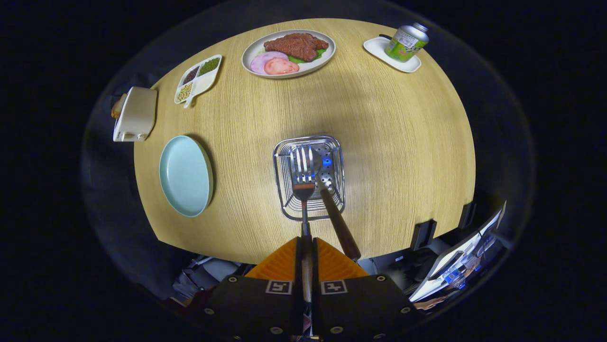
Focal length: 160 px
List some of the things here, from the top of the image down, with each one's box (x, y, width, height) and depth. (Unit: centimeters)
- white divided dish: [175, 55, 47, 52], 25.3 cm
- tomato slice: [264, 58, 36, 17], 23.1 cm
- light blue plate: [159, 135, 54, 82], 29.4 cm
- metal wire basket: [273, 135, 72, 86], 26.5 cm

